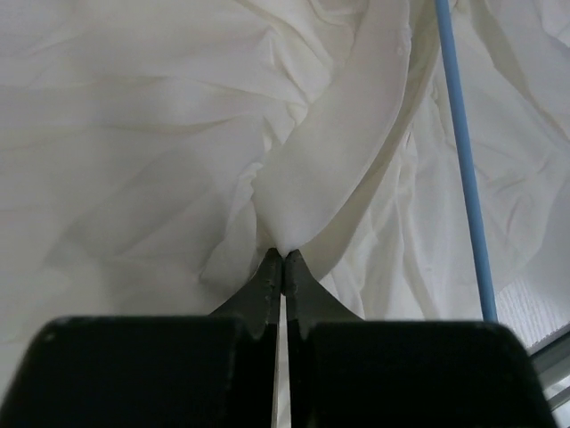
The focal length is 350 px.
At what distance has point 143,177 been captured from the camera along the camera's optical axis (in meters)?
0.152

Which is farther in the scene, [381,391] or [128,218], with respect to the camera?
[128,218]

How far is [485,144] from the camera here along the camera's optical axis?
190mm

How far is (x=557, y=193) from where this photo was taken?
20.7 centimetres

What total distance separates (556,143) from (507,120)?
0.037 metres

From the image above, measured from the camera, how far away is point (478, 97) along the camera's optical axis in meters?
0.186

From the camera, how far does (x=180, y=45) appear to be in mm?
148

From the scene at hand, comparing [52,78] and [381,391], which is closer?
[381,391]

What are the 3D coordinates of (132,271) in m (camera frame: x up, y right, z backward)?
(-0.026, -0.067, -0.155)

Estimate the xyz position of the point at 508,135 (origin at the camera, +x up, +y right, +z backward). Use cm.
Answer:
(4.3, 12.7, -19.2)

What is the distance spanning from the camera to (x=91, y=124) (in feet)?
0.484

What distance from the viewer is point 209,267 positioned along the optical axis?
16.2cm

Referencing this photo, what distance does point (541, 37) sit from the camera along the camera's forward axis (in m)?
0.187

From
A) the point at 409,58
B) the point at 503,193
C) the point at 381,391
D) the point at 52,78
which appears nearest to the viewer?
the point at 381,391

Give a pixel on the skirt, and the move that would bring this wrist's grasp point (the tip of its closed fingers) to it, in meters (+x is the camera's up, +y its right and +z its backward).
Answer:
(178, 134), offset (0.052, -0.043, -0.001)

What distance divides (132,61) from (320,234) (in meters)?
0.111

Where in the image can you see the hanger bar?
(463, 169)

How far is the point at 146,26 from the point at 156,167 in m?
0.059

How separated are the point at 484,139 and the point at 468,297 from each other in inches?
3.61
